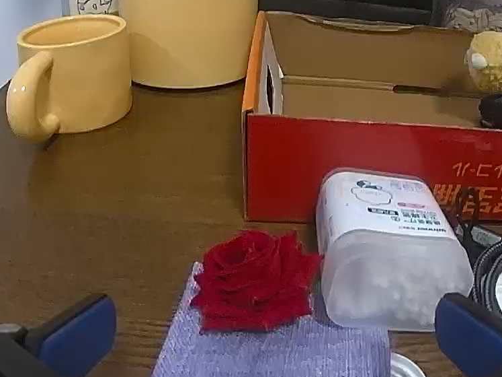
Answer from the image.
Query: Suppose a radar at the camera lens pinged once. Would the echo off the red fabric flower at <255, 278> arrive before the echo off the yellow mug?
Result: yes
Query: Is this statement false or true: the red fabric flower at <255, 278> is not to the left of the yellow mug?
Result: true
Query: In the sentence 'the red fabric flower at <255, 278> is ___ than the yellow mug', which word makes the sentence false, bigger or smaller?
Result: bigger
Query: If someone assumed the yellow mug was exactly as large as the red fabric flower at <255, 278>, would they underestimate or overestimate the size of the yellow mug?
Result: underestimate
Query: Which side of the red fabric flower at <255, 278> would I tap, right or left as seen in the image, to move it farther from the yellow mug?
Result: left
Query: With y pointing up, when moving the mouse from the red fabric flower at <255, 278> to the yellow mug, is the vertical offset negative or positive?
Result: positive
